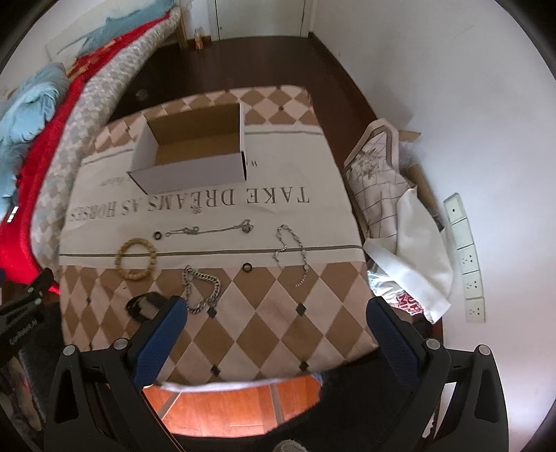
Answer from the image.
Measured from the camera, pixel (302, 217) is 32.0 centimeters away.
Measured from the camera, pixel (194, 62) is 118.6 centimeters away.
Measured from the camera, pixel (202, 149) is 35.0 centimeters away.
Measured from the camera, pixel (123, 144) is 35.6 centimeters away.
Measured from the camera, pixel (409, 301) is 54.1 centimeters away.
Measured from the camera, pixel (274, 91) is 41.4 centimeters away.
